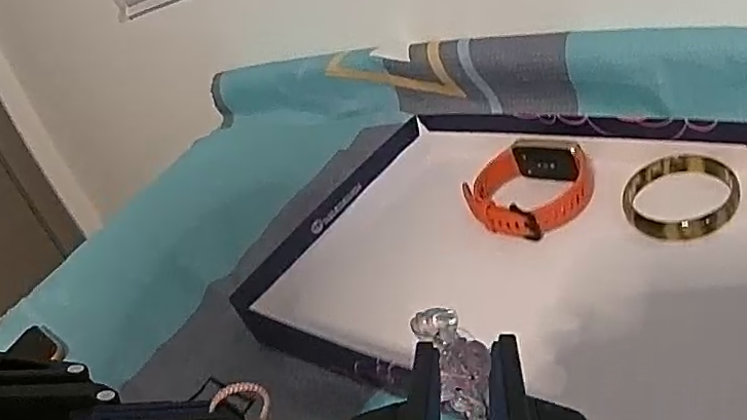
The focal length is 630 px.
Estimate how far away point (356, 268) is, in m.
0.362
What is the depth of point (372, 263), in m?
0.361
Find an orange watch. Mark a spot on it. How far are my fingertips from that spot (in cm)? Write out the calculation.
Where the fingertips would meet: pixel (464, 378), depth ~ 12.9 cm
Orange watch: pixel (533, 159), depth ~ 36.4 cm
Forward = object depth - fingertip depth = 36.4 - 12.9 = 23.5 cm
Right of the fingertips ~ 4.2 cm
Down from the fingertips ~ -6.3 cm
Total distance = sqrt(forward**2 + right**2 + down**2) = sqrt(23.5**2 + 4.2**2 + (-6.3)**2) = 24.7 cm
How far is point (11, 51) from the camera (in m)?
1.118
